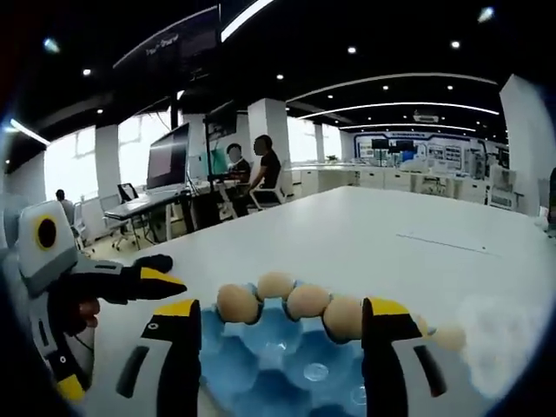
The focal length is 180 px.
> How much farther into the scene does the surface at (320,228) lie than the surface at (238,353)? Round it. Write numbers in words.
Thirty-four centimetres.
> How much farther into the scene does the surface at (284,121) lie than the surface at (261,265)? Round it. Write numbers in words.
Four hundred nine centimetres.
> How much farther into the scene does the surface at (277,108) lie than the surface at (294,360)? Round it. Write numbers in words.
Four hundred two centimetres.
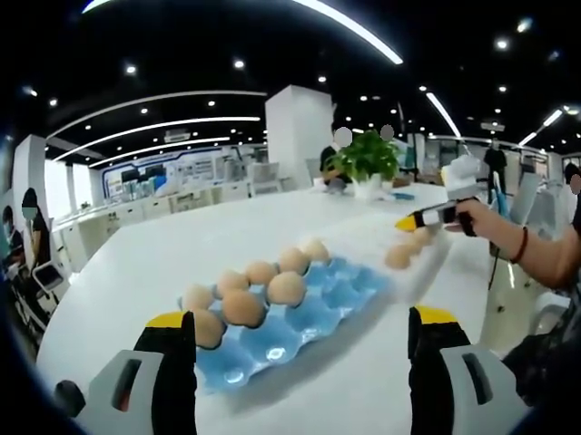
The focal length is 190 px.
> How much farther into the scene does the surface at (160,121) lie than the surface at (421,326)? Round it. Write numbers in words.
Three hundred sixty-seven centimetres.
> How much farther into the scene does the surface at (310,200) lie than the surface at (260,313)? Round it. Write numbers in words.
Eighty-one centimetres.
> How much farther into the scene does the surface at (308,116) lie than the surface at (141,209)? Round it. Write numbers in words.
One hundred fifty-one centimetres.
